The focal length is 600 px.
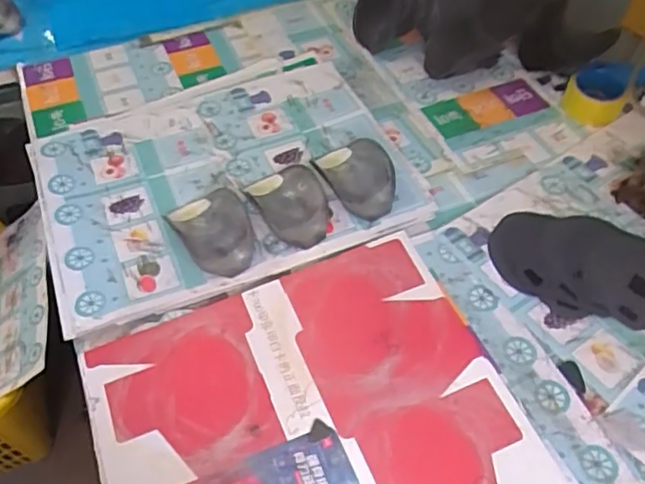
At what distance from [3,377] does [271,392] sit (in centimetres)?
68.8

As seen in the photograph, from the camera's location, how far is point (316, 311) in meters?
0.804

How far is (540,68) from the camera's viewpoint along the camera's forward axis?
3.907ft

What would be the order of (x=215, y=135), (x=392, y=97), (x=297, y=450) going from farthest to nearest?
1. (x=392, y=97)
2. (x=215, y=135)
3. (x=297, y=450)

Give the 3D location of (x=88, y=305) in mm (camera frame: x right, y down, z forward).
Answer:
(-311, 84, 793)

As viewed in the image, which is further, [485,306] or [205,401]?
[485,306]

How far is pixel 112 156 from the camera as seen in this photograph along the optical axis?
3.219ft

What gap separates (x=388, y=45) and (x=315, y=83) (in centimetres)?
23.9

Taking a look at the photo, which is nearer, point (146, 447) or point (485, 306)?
point (146, 447)

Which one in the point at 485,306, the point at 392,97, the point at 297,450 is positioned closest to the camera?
the point at 297,450

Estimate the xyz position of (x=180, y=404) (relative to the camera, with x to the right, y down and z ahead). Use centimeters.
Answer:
(-17.0, 19.3, 71.8)

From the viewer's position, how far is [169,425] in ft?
2.307

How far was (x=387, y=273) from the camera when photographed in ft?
2.745

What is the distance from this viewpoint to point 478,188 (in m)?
0.962

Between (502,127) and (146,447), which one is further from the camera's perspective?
(502,127)

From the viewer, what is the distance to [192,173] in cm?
96.4

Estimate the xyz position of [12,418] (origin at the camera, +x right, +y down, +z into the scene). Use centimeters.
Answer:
(-63.8, 36.2, 123.0)

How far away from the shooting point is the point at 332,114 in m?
1.073

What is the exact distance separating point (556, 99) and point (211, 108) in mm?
652

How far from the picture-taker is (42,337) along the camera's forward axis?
1.131 meters

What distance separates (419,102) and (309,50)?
0.815ft

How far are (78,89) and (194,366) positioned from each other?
2.015 ft

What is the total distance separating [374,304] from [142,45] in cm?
78.0
